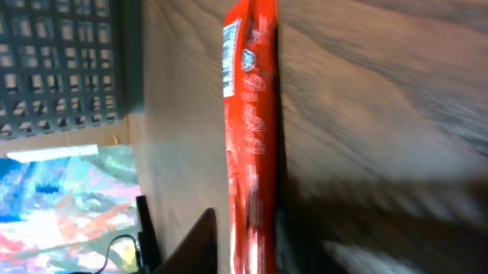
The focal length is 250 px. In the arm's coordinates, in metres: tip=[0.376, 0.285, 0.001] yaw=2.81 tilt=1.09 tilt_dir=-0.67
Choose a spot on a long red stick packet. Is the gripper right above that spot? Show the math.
Long red stick packet: pixel (249, 65)
Spot straight below the gripper: (241, 226)
Offset right in the image ≈ 0.001 m
Offset up in the image ≈ 0.061 m
Image right, in the arm's axes = (cos(yaw), sin(yaw)) = (cos(2.81), sin(2.81)) = (-0.946, 0.326)
Image up, in the arm's axes = (-sin(yaw), cos(yaw)) = (-0.326, -0.946)
Move = offset right × image right + offset up × image up = 0.001 × (-0.946, 0.326) + 0.061 × (-0.326, -0.946) = (-0.021, -0.057) m
Goal = tip + move = (0.376, 0.285) + (-0.021, -0.057) = (0.355, 0.228) m
Length of the move = √((-0.021)² + (-0.057)²) = 0.061 m
Lined up (within 0.02 m)? 0.061 ≥ 0.02, so no
